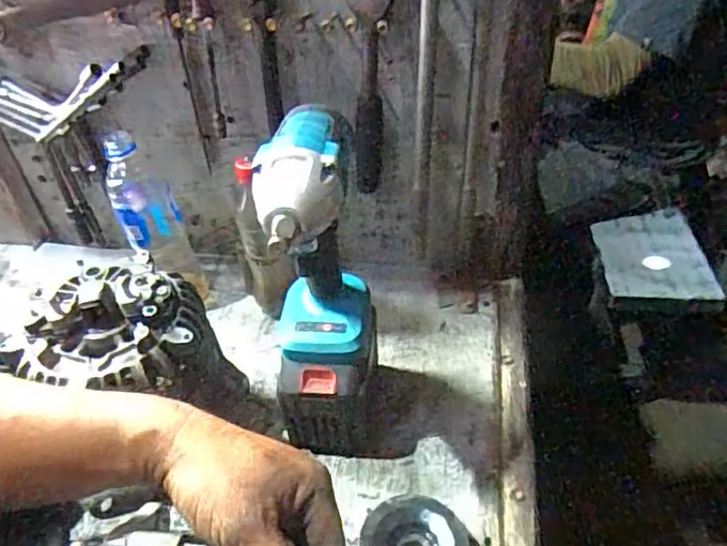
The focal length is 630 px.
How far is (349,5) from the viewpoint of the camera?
1.780 feet

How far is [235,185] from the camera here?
72.5cm

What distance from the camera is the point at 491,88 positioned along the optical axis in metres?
0.60

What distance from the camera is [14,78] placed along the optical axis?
2.097 feet

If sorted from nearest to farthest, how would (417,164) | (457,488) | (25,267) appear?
1. (457,488)
2. (417,164)
3. (25,267)

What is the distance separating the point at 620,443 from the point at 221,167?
4.355ft

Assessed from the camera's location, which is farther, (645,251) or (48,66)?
(645,251)

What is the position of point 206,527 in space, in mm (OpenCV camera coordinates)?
(-88, 142, 348)

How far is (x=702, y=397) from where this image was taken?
61.51 inches

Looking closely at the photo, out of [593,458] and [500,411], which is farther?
[593,458]

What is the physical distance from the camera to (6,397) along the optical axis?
365 mm

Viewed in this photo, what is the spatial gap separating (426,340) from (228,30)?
1.189 ft

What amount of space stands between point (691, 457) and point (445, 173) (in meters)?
1.21

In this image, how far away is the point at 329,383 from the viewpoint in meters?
0.51

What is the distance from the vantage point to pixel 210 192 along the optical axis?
73.0 cm

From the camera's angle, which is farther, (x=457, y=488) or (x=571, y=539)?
(x=571, y=539)

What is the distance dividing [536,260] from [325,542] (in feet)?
3.87

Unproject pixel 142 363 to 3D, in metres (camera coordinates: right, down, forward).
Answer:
(-0.169, 0.069, 0.470)

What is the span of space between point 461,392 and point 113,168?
40.5cm

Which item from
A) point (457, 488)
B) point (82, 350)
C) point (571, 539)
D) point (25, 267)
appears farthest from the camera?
point (571, 539)

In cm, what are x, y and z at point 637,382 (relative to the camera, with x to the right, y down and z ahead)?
(68.3, 27.5, 164.2)

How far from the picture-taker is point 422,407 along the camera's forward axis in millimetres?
609

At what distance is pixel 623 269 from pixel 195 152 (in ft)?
3.20
